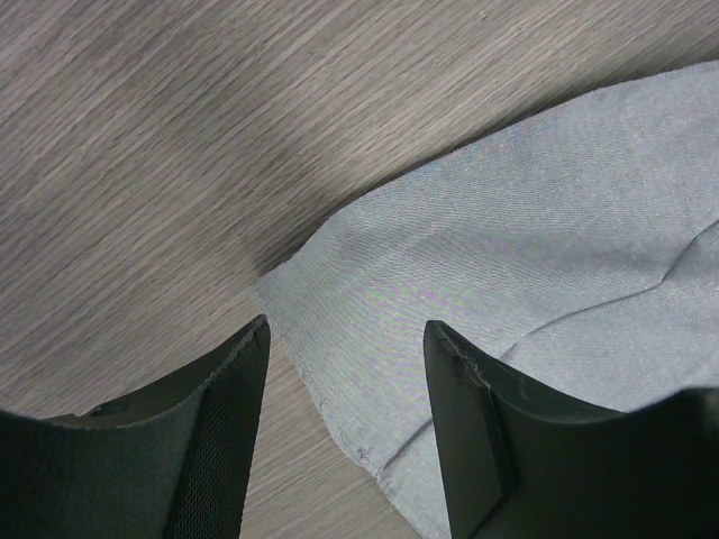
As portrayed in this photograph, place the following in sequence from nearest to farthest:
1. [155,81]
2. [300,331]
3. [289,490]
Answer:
[155,81] → [300,331] → [289,490]

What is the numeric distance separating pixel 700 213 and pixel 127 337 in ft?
0.88

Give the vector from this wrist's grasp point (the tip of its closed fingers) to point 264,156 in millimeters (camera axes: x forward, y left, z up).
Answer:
(24, 34, 64)

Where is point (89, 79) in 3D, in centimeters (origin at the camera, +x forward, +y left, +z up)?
(15.6, 9.7, 6.9)

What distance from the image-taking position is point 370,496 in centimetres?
24.4

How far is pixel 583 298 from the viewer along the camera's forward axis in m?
0.21

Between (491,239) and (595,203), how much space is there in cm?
5.0

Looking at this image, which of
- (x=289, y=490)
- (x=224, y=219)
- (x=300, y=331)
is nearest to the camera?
(x=224, y=219)

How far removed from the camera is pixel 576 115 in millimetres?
181

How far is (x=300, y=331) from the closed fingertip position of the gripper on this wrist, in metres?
0.06

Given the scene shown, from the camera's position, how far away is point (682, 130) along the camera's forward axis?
0.19 meters

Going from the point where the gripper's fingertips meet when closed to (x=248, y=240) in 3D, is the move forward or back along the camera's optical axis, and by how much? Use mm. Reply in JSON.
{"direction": "forward", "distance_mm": 36}

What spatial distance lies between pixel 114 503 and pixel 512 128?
177 mm

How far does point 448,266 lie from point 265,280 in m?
0.08

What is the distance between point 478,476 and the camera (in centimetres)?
8.8

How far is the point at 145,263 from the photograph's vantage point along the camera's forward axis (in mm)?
183

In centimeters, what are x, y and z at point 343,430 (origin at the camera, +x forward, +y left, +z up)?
(22.1, 0.9, -8.0)

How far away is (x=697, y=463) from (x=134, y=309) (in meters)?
0.20

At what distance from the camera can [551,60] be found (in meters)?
0.17

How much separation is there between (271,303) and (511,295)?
11.2 centimetres

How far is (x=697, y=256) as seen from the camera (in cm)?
21.2

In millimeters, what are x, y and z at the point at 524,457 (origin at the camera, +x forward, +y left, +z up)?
(65, -24, -28)

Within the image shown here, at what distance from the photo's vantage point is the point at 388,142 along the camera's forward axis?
0.583ft

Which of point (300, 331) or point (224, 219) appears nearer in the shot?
point (224, 219)

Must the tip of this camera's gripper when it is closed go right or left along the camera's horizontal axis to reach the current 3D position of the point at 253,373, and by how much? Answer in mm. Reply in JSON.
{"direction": "left", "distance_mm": 27}

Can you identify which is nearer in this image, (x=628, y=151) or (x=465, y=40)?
(x=465, y=40)

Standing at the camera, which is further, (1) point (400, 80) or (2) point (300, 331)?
(2) point (300, 331)
